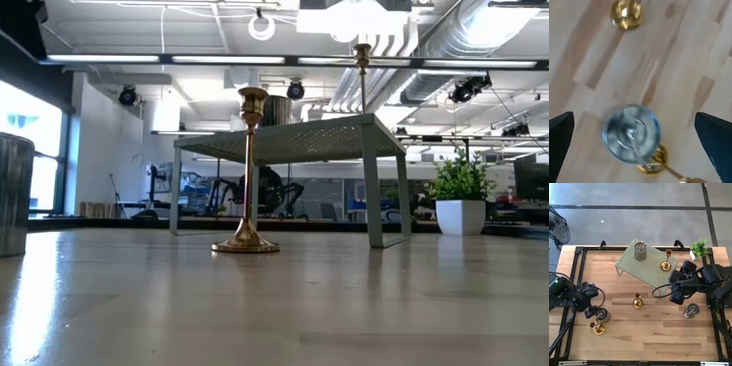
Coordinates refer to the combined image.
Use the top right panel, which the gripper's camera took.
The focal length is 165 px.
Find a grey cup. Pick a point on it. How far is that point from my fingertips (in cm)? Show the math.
Where the fingertips would meet: pixel (634, 121), depth ≈ 11.0 cm
Grey cup: pixel (631, 133), depth ≈ 21.9 cm
Forward = object depth - fingertip depth = 21.9 - 11.0 = 10.9 cm
Right of the fingertips ≈ 0.7 cm
Down from the fingertips ≈ 3.5 cm
Distance = sqrt(forward^2 + right^2 + down^2) = sqrt(10.9^2 + 0.7^2 + 3.5^2) = 11.5 cm
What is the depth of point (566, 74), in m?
0.29
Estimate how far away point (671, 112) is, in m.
0.32
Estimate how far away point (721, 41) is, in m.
0.36
